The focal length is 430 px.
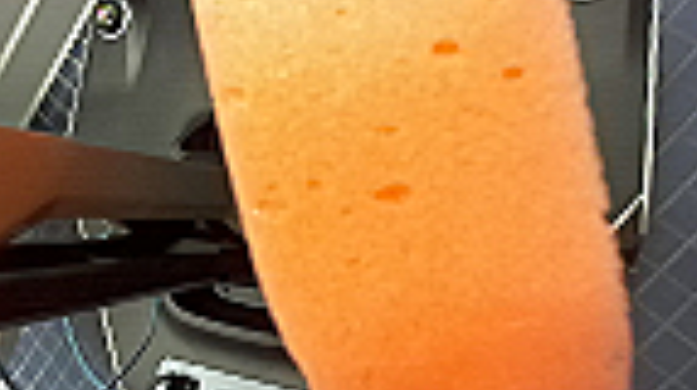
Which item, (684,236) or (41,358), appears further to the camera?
(41,358)

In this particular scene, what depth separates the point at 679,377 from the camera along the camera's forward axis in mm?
583

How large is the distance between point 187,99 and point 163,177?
345 millimetres

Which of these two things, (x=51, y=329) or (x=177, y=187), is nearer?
(x=177, y=187)

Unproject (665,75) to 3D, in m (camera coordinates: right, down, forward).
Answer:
(0.434, -0.163, 0.608)

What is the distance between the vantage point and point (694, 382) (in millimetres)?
579

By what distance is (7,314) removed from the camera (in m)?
0.153

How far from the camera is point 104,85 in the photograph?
0.553 meters

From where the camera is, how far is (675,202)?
59.8 centimetres

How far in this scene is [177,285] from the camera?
0.770 feet

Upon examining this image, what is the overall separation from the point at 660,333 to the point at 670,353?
0.028 metres

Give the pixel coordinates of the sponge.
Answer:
(421, 202)

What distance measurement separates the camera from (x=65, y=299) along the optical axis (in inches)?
6.86

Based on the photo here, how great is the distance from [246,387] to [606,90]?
43.2cm

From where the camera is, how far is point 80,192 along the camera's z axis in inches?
6.25

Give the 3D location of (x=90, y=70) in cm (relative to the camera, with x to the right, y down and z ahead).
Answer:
(-34.8, -16.7, 56.3)

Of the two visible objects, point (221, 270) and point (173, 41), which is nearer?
point (221, 270)

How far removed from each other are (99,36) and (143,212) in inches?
19.52
